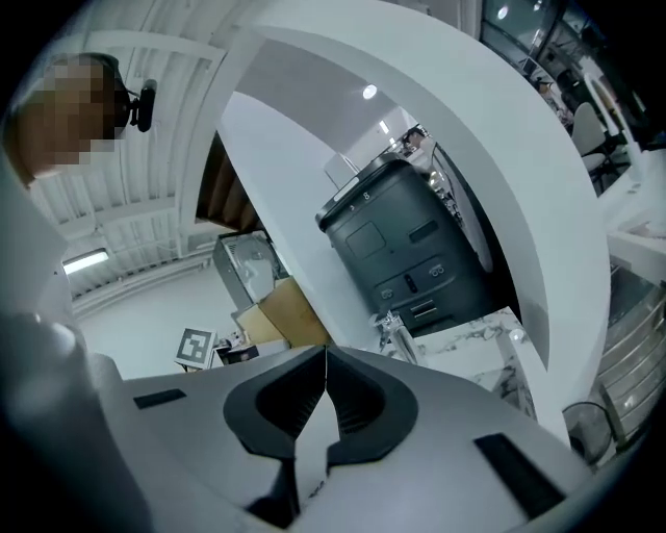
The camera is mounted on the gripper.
I wonder if the surface at (x=439, y=294) is further away from the camera than the surface at (x=281, y=129). Answer: No
For this image, determine the depth of the surface at (x=274, y=343). Answer: 24.8 cm
What's the depth to the surface at (x=455, y=168)? Answer: 54.9 cm
For the log: distance between the surface at (x=366, y=229) and the surface at (x=455, y=168)? Answer: 53.5 cm
how far apart the surface at (x=435, y=352) and the surface at (x=274, y=343) Answer: 35.1 cm
